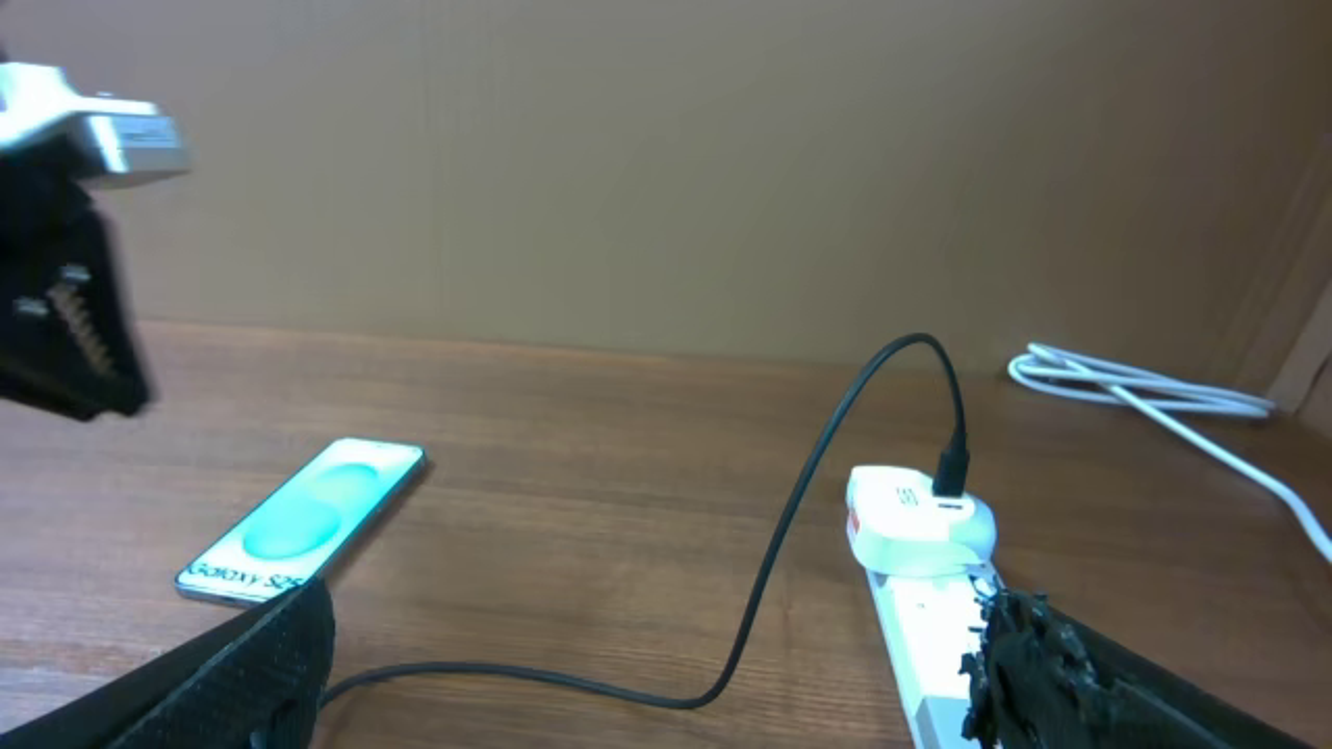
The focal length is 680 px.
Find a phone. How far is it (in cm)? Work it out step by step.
Pixel: (313, 517)
Endpoints: (217, 600), (400, 443)
Span in pixels = √((400 − 217)² + (600 − 443)²) = 241 px
Real span ≈ 14.4 cm
Distance = focal length × real span ÷ span in pixels = 680 × 14.4 ÷ 241 = 40.6 cm
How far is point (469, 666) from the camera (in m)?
0.305
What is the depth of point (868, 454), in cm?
49.0
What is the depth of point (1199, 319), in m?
0.589
